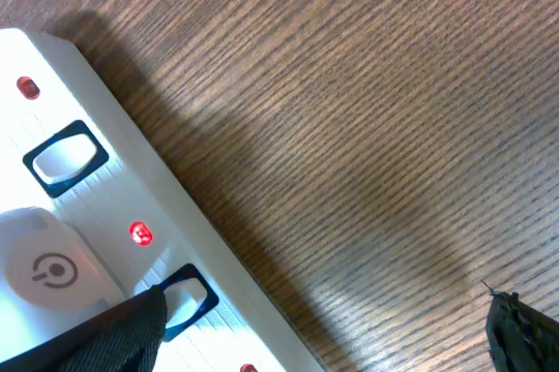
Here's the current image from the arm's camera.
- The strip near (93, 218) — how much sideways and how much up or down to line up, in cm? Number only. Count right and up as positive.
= (-6.9, 2.1)
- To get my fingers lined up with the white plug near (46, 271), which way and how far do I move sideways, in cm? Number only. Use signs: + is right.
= -6.4
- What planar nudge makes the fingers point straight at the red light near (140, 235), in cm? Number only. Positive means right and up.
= (-5.6, 1.6)
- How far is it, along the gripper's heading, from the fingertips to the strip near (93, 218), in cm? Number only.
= 1.4
